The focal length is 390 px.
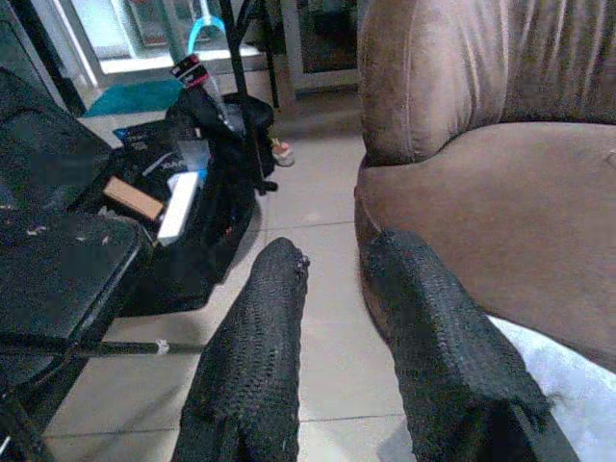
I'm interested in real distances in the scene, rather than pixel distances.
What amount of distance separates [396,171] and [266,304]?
0.661m

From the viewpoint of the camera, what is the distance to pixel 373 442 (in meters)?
0.725

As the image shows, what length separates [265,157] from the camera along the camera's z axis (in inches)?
51.20

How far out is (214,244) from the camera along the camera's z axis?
94.6cm

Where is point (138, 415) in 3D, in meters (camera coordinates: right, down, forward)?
(-0.365, 0.388, 0.813)

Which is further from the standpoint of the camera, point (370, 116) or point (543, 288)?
point (370, 116)

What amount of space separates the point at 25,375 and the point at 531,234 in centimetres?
63.3

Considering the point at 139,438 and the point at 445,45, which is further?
the point at 139,438

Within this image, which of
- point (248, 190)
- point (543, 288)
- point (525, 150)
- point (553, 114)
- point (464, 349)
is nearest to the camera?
point (464, 349)

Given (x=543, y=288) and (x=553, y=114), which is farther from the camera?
(x=553, y=114)

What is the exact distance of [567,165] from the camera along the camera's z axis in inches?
24.98

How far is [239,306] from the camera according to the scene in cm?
7.3

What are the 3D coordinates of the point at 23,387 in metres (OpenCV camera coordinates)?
(-0.296, 0.161, 0.398)

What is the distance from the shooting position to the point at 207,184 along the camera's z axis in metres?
0.995

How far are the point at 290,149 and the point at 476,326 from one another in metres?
1.332

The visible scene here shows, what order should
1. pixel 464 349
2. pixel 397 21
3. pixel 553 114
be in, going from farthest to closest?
pixel 553 114, pixel 397 21, pixel 464 349

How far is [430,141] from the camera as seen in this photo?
0.697m

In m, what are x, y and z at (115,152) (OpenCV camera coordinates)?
(-0.583, -0.231, 1.149)

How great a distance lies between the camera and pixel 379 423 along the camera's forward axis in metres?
0.746

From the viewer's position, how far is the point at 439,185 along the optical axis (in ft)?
2.108

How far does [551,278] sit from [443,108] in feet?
1.122

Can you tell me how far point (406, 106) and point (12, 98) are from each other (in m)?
0.991

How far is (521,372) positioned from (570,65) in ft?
2.855
